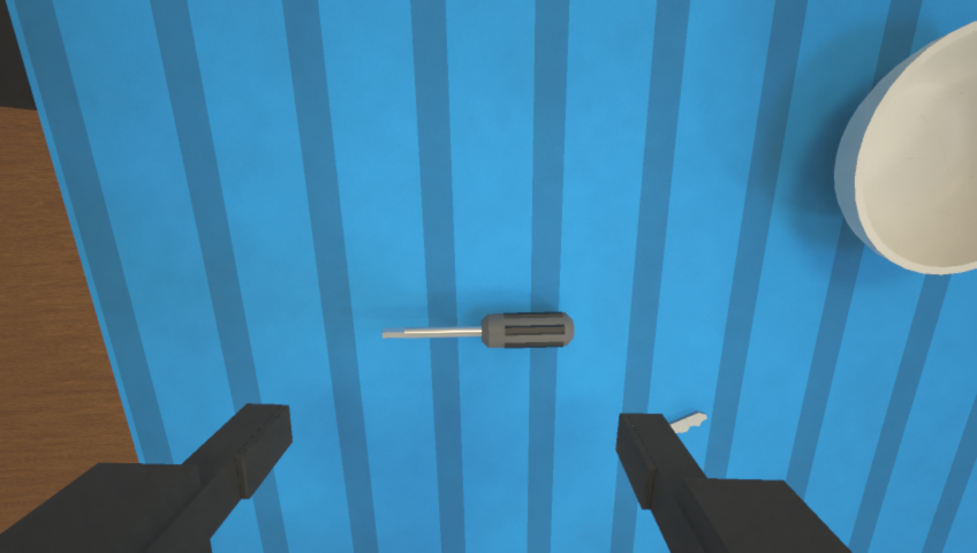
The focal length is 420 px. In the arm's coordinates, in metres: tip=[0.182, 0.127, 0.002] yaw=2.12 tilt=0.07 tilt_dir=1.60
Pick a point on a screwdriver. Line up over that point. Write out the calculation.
Screwdriver: pixel (502, 331)
Going straight down, the gripper lands at: (458, 316)
Offset right in the picture: about 0.020 m
Offset up in the picture: about 0.000 m
Picture right, in the arm's axes = (cos(yaw), sin(yaw)) = (cos(2.12), sin(2.12)) = (-0.522, 0.853)
Picture up, in the arm's axes = (-sin(yaw), cos(yaw)) = (-0.853, -0.522)
Move = offset right * picture right + offset up * picture up = 0.020 * (-0.522, 0.853) + 0.000 * (-0.853, -0.522) = (-0.010, 0.017) m
Target = tip + move = (0.182, 0.127) + (-0.010, 0.017) = (0.172, 0.144) m
Length of the move = sqrt((-0.010)^2 + 0.017^2) = 0.01972 m
Lined up to begin with (within 0.02 m)? 0.01972 < 0.02, so yes
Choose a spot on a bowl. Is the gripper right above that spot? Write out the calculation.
Bowl: pixel (917, 160)
Going straight down, the gripper lands at: (458, 316)
Offset right in the picture: about 0.198 m
Offset up in the picture: about 0.075 m
Picture right, in the arm's axes = (cos(yaw), sin(yaw)) = (cos(2.12), sin(2.12)) = (-0.522, 0.853)
Picture up, in the arm's axes = (-sin(yaw), cos(yaw)) = (-0.853, -0.522)
Move = offset right * picture right + offset up * picture up = 0.198 * (-0.522, 0.853) + 0.075 * (-0.853, -0.522) = (-0.167, 0.130) m
Target = tip + move = (0.182, 0.127) + (-0.167, 0.130) = (0.015, 0.257) m
Length of the move = sqrt((-0.167)^2 + 0.130^2) = 0.212 m
Lined up (within 0.02 m)? 0.212 >= 0.02, so no
